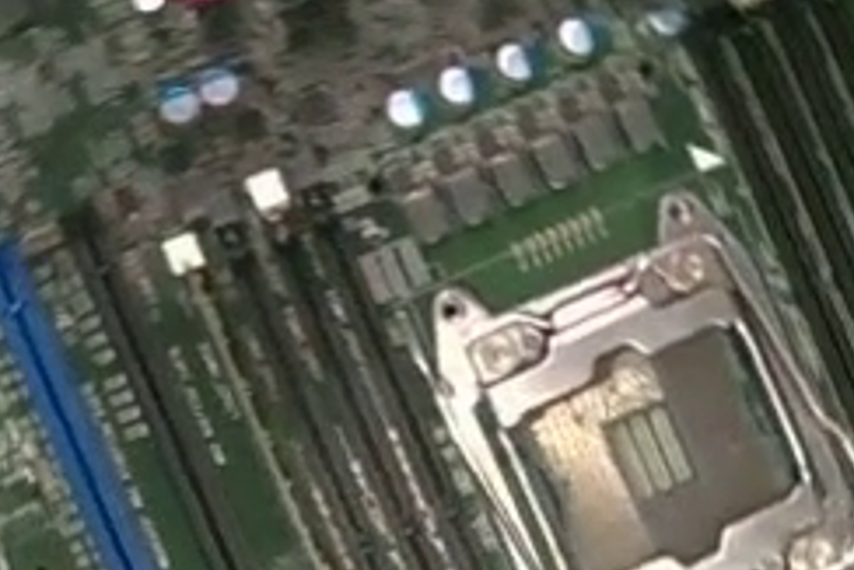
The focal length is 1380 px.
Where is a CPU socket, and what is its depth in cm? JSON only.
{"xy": [638, 417], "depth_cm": 31.3}
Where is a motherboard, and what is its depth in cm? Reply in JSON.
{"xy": [453, 347], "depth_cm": 31.1}
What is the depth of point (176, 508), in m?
0.310
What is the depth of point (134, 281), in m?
0.310
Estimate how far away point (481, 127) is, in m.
0.314
